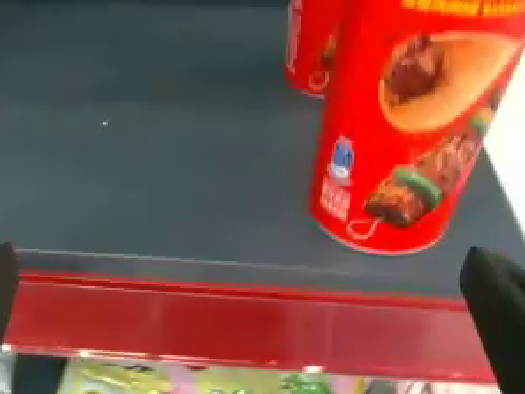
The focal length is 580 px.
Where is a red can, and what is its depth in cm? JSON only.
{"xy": [439, 20], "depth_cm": 18.8}
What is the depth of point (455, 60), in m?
0.198
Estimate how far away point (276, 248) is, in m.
0.262
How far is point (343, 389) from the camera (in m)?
0.484
